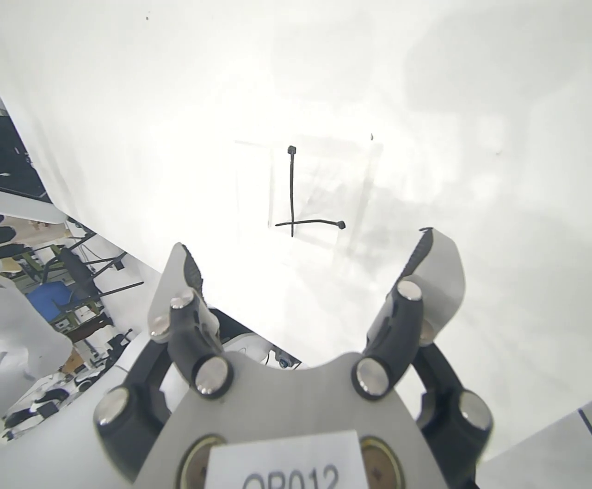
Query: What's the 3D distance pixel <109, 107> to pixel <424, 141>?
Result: 38.4 cm.
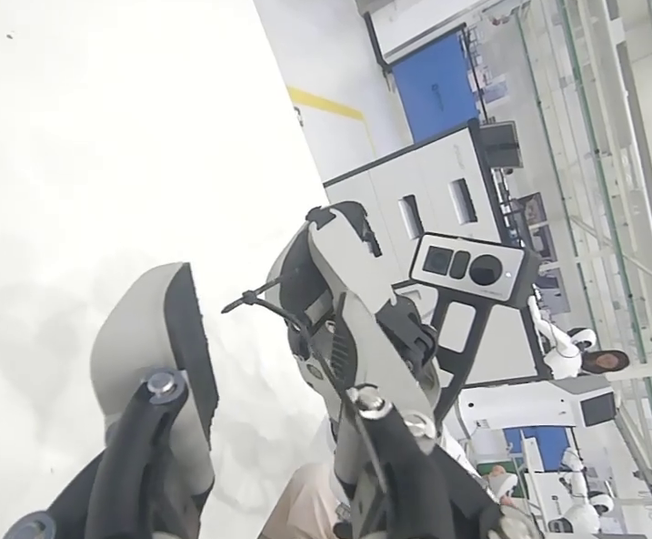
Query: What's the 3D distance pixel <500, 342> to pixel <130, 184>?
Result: 112.6 cm.
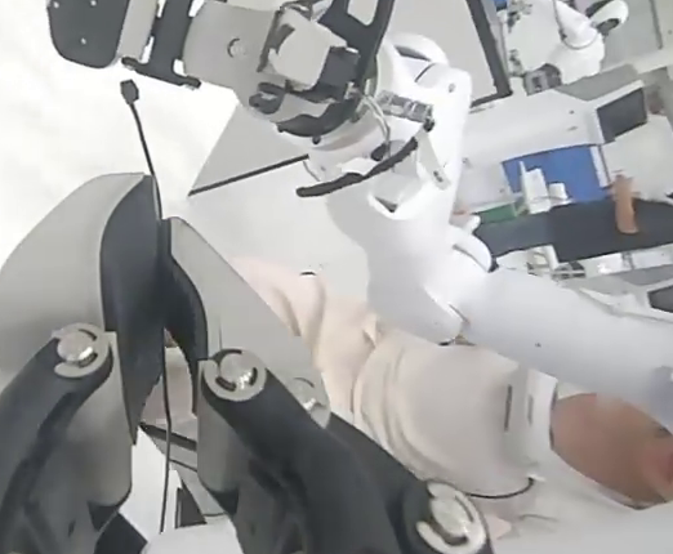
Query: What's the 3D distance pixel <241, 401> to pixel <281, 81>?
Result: 20.8 cm.
